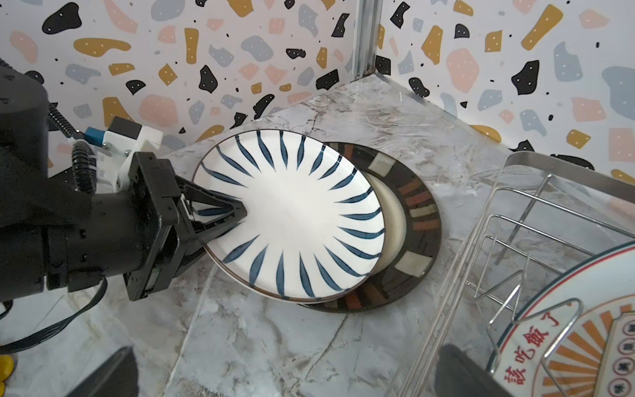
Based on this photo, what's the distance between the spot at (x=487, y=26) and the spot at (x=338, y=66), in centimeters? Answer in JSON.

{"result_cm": 27.3}

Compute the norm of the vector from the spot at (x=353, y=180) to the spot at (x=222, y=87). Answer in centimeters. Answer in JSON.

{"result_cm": 31.3}

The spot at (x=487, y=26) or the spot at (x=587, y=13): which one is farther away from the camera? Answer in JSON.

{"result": "spot at (x=487, y=26)"}

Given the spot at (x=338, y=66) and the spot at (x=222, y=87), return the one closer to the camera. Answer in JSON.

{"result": "spot at (x=222, y=87)"}

